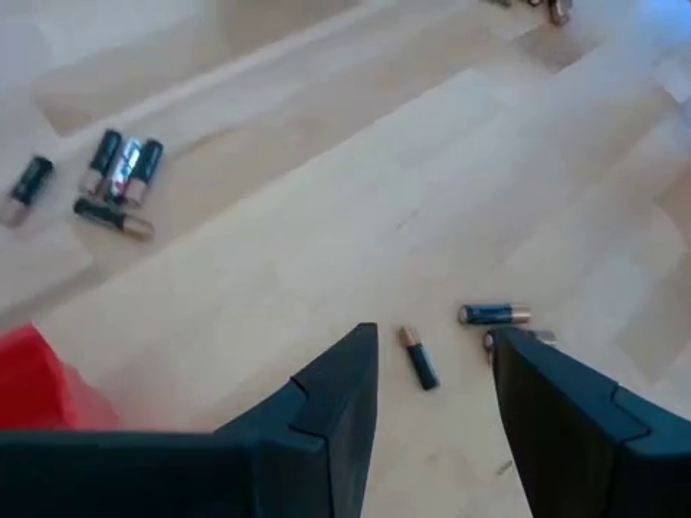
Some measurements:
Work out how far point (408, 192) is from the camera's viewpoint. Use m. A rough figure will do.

Depth: 0.33 m.

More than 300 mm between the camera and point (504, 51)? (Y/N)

Y

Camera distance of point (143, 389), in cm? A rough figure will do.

Roughly 26 cm from the viewpoint.

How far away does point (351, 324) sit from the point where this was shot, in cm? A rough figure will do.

Roughly 29 cm from the viewpoint.

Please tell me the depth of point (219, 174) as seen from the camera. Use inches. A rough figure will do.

Around 12 in.

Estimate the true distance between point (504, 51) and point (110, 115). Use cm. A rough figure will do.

They're about 32 cm apart.

